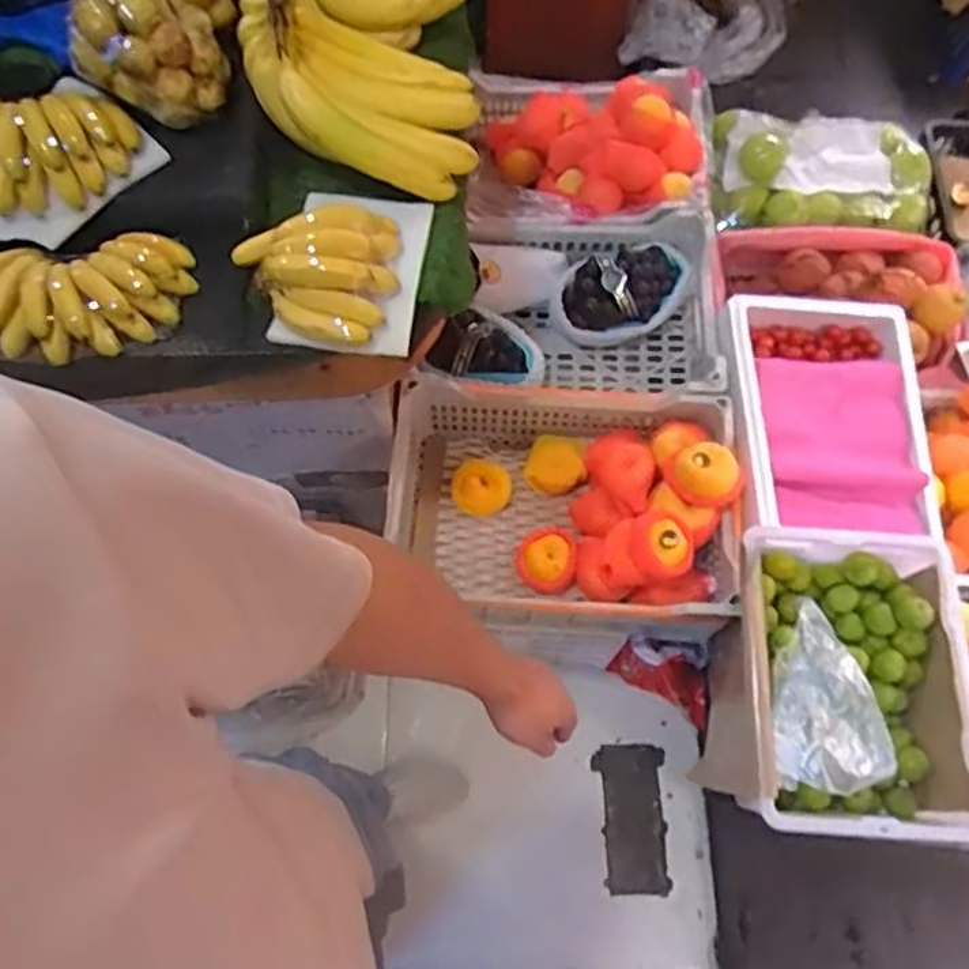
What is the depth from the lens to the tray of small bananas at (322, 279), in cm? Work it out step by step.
Edges: (231, 259), (423, 259)
Physical size across the line of sight ~ 21.1 cm
Size in the image = 423 - 231 = 192 px
Focal length ~ 780 px
Depth = focal length * physical size / size in the image = 780 * 21.1 / 192 = 85.7 cm
